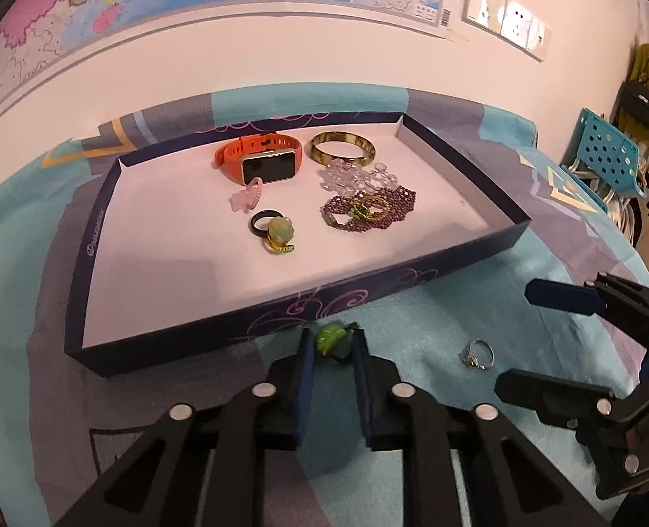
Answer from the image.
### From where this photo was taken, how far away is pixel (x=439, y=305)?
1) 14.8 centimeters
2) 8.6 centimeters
1)

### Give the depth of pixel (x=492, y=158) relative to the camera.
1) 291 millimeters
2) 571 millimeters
1)

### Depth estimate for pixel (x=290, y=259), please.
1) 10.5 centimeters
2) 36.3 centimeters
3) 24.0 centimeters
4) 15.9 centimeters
4)

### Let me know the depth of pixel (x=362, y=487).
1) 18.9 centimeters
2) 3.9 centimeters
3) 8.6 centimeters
3)

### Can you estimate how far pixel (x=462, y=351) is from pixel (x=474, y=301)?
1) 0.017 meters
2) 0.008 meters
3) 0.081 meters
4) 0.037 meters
4)

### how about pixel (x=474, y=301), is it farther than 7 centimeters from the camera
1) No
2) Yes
2)

